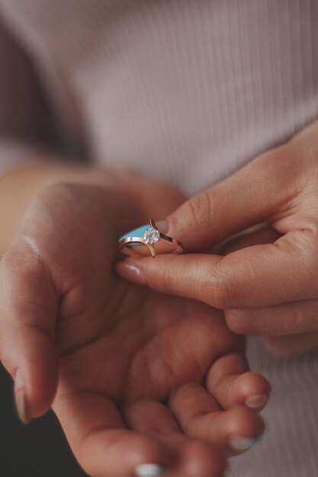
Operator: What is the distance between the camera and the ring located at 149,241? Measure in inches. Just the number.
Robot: 8.4
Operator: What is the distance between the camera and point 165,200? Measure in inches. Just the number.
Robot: 9.9
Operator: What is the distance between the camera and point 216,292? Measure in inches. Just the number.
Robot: 8.1
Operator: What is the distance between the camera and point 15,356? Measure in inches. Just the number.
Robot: 7.0
